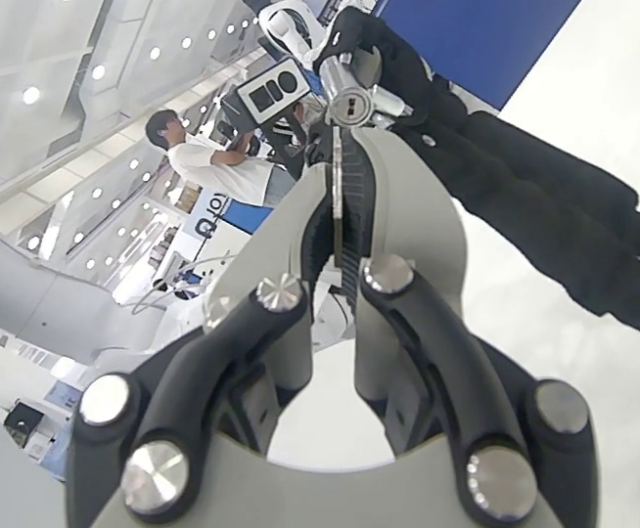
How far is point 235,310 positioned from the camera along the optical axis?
8.9 cm

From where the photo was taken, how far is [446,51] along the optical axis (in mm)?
1064

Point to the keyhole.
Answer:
(351, 109)

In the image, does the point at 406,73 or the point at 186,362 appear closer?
the point at 186,362

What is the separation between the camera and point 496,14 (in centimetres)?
102.5

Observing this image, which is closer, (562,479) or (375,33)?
(562,479)

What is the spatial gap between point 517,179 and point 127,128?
6186 mm

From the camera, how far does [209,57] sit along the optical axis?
5628 millimetres

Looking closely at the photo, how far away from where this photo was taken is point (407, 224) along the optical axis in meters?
0.096

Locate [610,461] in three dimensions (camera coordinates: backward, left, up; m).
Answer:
(-0.308, -0.177, -0.118)

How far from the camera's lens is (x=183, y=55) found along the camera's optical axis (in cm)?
552.6

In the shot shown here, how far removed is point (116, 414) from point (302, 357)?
0.113ft

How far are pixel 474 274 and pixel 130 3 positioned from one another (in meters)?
5.626

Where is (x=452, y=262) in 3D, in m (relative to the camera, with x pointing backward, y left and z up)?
(-0.094, -0.026, 0.001)

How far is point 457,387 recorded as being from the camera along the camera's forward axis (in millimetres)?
75

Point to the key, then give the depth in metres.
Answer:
[338,199], 0.110 metres

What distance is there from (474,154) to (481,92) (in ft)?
3.405

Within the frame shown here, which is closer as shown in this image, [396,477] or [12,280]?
[396,477]

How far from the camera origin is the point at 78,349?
53.6 cm
